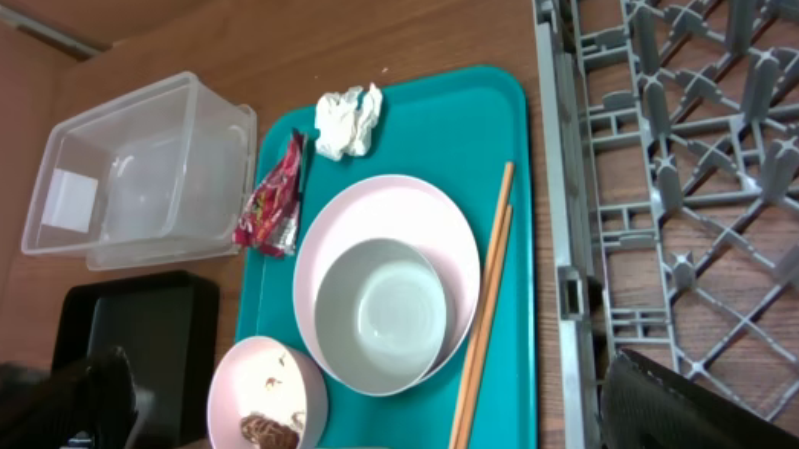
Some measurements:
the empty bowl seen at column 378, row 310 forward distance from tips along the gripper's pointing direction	28.4 centimeters
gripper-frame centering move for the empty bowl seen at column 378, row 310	right by 1.0 centimeters / down by 20.4 centimeters
